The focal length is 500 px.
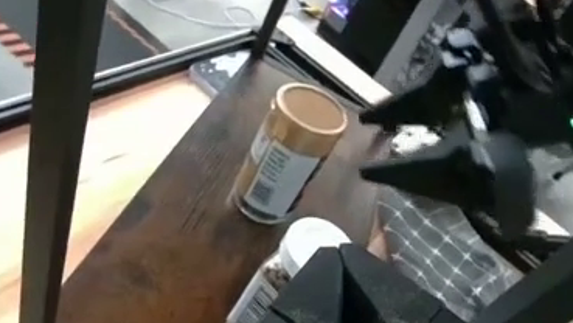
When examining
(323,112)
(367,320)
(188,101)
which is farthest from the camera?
(188,101)

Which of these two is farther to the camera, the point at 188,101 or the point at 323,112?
the point at 188,101

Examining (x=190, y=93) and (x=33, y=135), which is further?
(x=190, y=93)

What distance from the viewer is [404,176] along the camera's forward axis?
32.3 centimetres

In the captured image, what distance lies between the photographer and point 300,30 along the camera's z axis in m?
0.952

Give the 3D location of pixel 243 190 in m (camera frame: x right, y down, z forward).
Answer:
(-0.037, 0.025, 0.432)

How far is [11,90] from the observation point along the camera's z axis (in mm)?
1694

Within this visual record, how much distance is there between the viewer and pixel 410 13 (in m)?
2.501

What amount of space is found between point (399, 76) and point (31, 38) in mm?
1726

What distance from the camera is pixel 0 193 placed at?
491mm

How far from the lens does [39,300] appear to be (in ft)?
0.861

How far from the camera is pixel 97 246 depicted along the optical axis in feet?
1.184

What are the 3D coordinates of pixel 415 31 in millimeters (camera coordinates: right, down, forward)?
(628, -630, 2470)

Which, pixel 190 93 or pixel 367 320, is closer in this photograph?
pixel 367 320

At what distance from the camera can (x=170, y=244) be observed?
38.4cm

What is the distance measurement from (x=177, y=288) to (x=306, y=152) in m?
0.137

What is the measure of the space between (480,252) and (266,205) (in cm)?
41.0

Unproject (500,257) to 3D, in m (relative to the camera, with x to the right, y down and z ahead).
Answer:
(0.309, 0.138, 0.717)

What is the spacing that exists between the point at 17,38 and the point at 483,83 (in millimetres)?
1976

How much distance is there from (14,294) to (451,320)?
17.71 inches

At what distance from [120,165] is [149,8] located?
2.026 m

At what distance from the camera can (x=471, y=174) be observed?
0.296 metres

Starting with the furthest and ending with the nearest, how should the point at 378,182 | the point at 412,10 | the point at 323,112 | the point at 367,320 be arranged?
1. the point at 412,10
2. the point at 323,112
3. the point at 378,182
4. the point at 367,320
